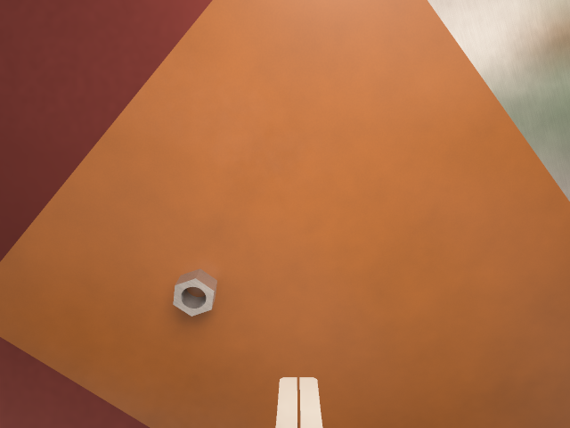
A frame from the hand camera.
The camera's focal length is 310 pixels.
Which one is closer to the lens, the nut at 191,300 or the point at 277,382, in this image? the nut at 191,300
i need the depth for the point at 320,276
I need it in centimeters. 21.9 centimeters
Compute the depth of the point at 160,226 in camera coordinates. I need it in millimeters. 202 millimeters
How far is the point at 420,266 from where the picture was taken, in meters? 0.219 meters
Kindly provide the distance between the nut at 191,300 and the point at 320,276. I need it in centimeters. 9.2 centimeters
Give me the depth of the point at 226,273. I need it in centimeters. 21.5 centimeters
